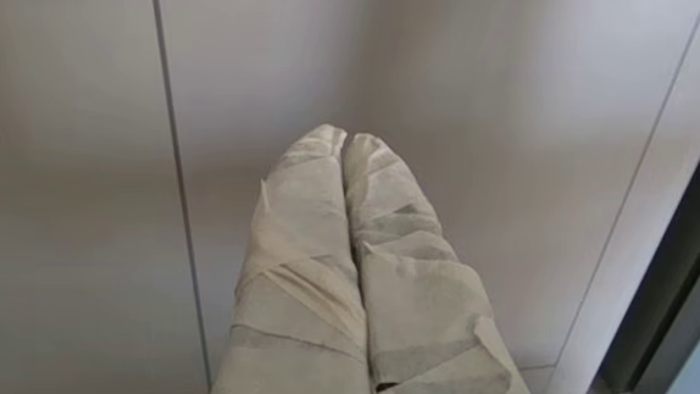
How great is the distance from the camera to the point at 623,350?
1095 mm

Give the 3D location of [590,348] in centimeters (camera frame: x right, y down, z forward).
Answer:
(30.0, 19.1, 105.9)

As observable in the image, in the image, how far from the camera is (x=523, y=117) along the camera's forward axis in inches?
28.86

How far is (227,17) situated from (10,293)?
353mm

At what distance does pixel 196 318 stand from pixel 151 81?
1.021ft

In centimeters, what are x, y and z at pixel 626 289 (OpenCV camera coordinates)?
(31.6, 10.7, 97.5)

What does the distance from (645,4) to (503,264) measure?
316 mm

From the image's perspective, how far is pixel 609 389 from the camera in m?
1.161

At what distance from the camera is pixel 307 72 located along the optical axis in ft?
2.092

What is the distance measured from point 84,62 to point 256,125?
0.491 feet

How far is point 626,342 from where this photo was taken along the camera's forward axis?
108.5 centimetres

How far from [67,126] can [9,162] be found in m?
0.061

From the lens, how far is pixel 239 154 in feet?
2.238

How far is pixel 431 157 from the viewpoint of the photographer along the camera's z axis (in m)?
0.739

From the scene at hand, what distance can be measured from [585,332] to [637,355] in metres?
0.091

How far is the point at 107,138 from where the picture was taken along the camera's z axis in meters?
0.633

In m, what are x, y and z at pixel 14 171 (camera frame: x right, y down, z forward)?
(-0.277, -0.022, 0.633)

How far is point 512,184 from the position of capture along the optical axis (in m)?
0.793
